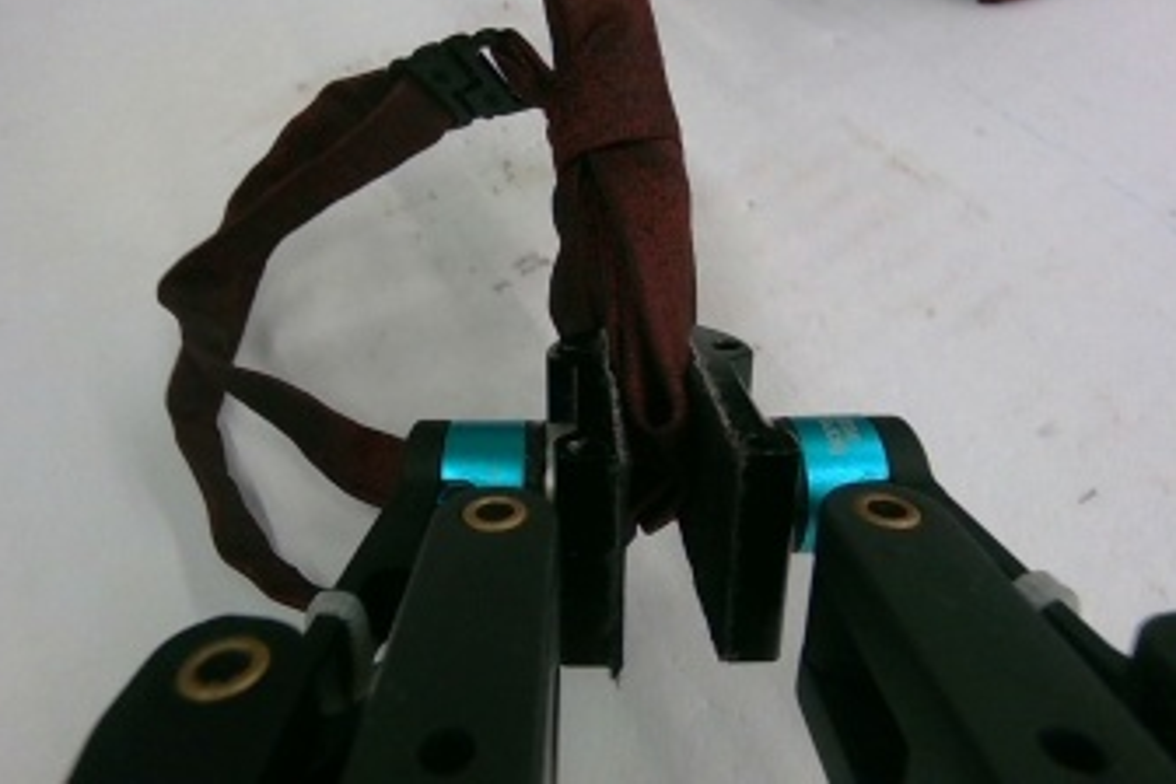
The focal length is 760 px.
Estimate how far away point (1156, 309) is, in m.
0.172
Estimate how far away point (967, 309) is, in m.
0.174
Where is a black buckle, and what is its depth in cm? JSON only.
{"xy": [453, 71], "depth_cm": 11.4}
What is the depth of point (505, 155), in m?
0.207
